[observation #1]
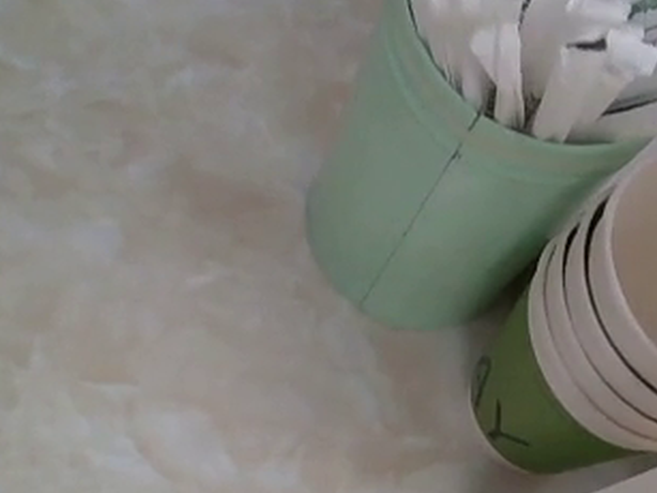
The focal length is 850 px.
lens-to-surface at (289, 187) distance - 41.1 centimeters.
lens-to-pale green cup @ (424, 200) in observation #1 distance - 29.8 centimeters.
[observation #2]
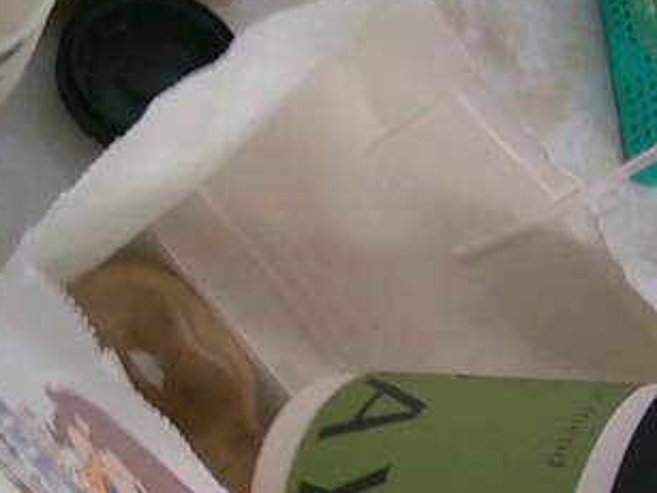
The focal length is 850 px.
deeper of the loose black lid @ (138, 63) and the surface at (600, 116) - The surface at (600, 116).
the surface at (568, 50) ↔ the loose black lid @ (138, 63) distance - 34.3 centimeters.
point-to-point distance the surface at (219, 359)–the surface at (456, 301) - 15.5 centimeters.
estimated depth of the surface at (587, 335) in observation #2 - 24.6 centimeters.
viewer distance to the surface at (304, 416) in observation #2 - 21.6 centimeters.
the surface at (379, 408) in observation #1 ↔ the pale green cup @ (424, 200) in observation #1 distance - 11.4 centimeters.
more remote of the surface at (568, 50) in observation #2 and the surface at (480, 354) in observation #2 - The surface at (568, 50) in observation #2.
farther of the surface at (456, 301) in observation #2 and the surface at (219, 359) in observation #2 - The surface at (219, 359) in observation #2.
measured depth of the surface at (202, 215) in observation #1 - 39.5 centimeters.
